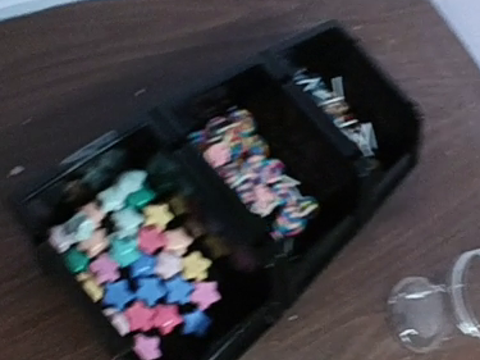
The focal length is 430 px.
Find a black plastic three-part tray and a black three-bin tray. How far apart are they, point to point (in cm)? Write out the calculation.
Black plastic three-part tray: pixel (260, 270), depth ≈ 30.0 cm
Black three-bin tray: pixel (192, 220), depth ≈ 33.0 cm
Difference across the image ≈ 6.3 cm
Depth difference = 33.0 − 30.0 = 3.0 cm
Distance = √(difference across the image² + depth difference²) = √(6.3² + 3.0²) = 7.0 cm
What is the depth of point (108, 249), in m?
0.309
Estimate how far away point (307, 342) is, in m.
0.361
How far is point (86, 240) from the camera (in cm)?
30.2
